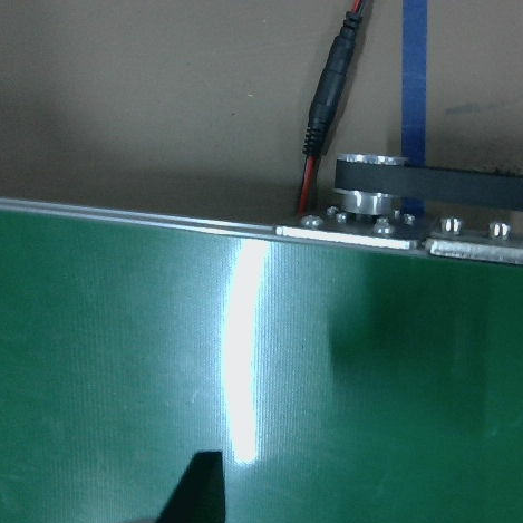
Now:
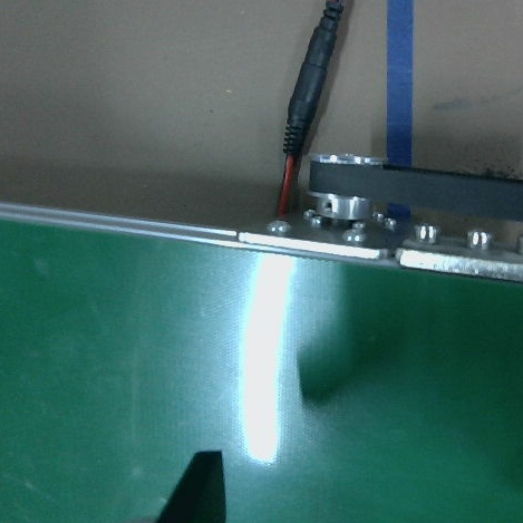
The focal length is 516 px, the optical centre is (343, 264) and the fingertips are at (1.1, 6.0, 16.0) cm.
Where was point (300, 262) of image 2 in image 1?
[332, 253]
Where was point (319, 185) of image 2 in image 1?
[345, 183]
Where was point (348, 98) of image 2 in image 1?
[365, 103]
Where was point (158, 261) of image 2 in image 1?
[180, 252]
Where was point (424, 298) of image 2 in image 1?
[448, 283]
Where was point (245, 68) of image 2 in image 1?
[266, 74]
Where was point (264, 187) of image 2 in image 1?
[283, 186]
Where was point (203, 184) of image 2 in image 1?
[222, 183]
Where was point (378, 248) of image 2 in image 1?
[408, 239]
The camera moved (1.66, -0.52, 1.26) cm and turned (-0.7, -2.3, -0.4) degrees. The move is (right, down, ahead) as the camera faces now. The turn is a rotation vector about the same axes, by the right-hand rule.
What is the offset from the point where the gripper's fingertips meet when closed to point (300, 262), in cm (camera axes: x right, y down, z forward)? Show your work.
Same point in image 1: (332, 253)
Lens distortion: small
Corrected for the turn = (332, 253) rotated by (0.7, 2.3, 0.4) degrees = (353, 247)
Parallax in x = 353 − 300 = 53 px
Pixels from centre = 353 − 343 = 10 px
Depth = (focal length × move right − pixels from centre × move ahead) ÷ parallax = (516 × 1.66 − 10 × 1.26) ÷ 53 = (856.56 − 12.6) ÷ 53 = 843.96 ÷ 53 = 15.9 cm
Right of the camera = (x − centre x) × depth ÷ focal length = (300 − 343) × 15.9 ÷ 516 = -1.3 cm
Down from the camera = (y − centre y) × depth ÷ focal length = (262 − 264) × 15.9 ÷ 516 = -0.1 cm
Offset = (right, down, depth) − fingertips = (-1.3, -0.1, 15.9) − (1.1, 6.0, 16.0) = (-2.4, -6.1, -0.1) cm
Between the fingers? no
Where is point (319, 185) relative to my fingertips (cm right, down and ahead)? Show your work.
Same point in image 1: (345, 183)
Lens distortion: small
Corrected for the turn = (345, 183) rotated by (0.7, 2.3, 0.4) degrees = (366, 177)
Parallax in x = 366 − 319 = 47 px
Pixels from centre = 366 − 343 = 23 px
Depth = (focal length × move right − pixels from centre × move ahead) ÷ parallax = (516 × 1.66 − 23 × 1.26) ÷ 47 = (856.56 − 28.98) ÷ 47 = 827.58 ÷ 47 = 17.6 cm
Right of the camera = (x − centre x) × depth ÷ focal length = (319 − 343) × 17.6 ÷ 516 = -0.8 cm
Down from the camera = (y − centre y) × depth ÷ focal length = (185 − 264) × 17.6 ÷ 516 = -2.7 cm
Offset = (right, down, depth) − fingertips = (-0.8, -2.7, 17.6) − (1.1, 6.0, 16.0) = (-1.9, -8.7, 1.6) cm
Between the fingers? no
